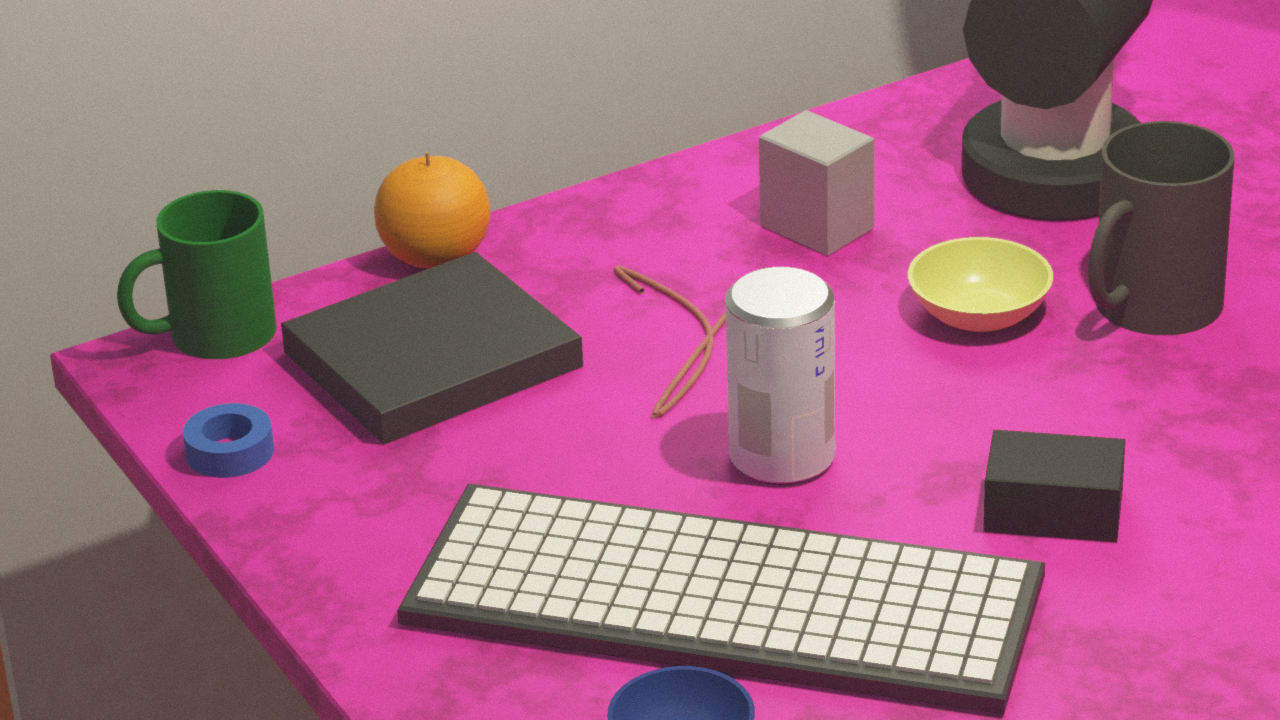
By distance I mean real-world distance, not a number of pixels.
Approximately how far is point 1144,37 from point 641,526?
0.74 metres

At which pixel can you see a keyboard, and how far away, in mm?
[729,596], 1875 mm

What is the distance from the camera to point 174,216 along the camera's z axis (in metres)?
2.14

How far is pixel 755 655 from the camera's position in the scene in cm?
183.3

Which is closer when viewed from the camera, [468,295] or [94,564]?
[468,295]

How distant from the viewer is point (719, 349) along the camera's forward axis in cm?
212.6

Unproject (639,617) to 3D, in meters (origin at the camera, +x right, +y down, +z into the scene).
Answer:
(0.000, 0.149, 1.866)

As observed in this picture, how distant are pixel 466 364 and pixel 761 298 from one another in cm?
22.9

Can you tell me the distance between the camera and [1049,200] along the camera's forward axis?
7.333ft

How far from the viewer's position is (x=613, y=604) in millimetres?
1877

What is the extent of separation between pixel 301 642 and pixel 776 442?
316 mm

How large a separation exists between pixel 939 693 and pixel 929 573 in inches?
4.00

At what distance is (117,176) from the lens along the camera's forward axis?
7.735 ft

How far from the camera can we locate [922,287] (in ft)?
7.05

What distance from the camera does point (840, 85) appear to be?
2675mm

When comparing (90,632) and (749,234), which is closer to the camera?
(749,234)

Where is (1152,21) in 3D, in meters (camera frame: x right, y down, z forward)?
(0.395, -0.261, 2.491)

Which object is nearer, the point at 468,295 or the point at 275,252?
the point at 468,295
